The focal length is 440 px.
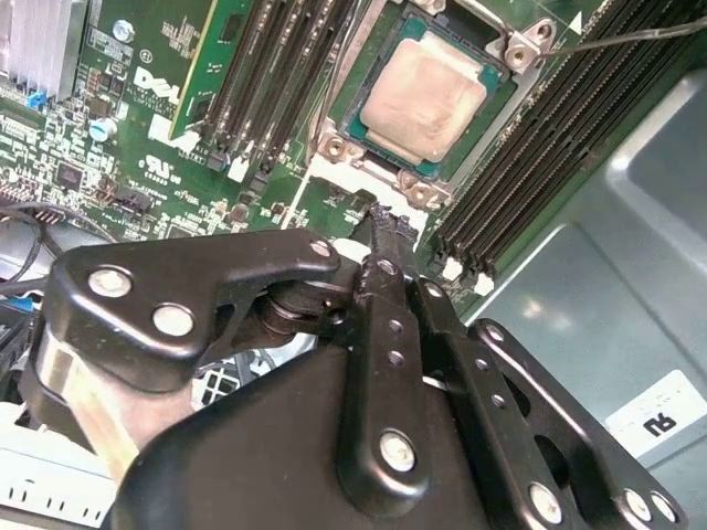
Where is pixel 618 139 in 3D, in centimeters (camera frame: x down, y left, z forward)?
(-5.6, -12.2, 19.8)

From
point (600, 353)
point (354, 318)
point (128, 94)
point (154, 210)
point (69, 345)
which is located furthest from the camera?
point (154, 210)

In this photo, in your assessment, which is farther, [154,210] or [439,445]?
[154,210]

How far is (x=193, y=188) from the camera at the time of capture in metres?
0.216

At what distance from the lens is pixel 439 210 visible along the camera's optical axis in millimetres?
220

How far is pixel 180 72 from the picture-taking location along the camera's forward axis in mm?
186

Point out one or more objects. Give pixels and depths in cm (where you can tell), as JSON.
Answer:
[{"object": "cpu", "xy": [426, 93], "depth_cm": 18.1}, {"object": "thin wire locking lever", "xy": [630, 36]}]

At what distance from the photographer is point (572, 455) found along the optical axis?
0.094 meters

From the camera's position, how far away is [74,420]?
0.071 m

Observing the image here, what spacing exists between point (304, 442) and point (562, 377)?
0.492 ft

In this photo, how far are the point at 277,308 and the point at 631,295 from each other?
0.137 m

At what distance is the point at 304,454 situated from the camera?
62 millimetres

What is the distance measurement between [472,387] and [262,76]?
0.154 metres

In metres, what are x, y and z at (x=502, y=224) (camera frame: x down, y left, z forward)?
(-0.019, -0.076, 0.221)

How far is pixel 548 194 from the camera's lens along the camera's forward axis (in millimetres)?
212

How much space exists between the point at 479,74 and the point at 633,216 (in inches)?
3.41

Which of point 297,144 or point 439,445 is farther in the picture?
point 297,144

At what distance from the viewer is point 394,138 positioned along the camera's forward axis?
7.57 inches
